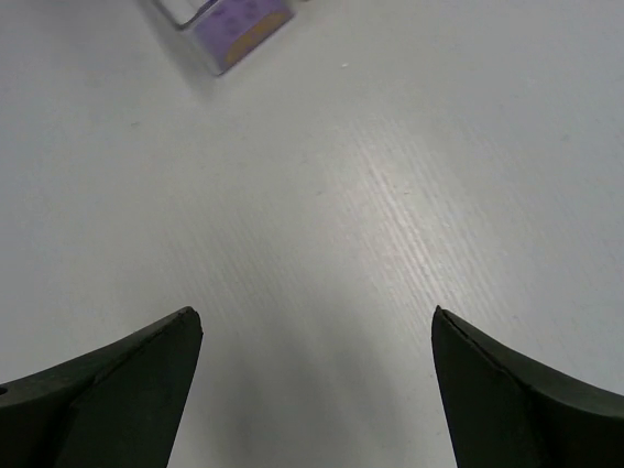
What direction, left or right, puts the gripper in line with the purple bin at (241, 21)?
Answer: left
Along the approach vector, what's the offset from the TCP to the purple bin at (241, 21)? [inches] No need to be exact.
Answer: 8 in
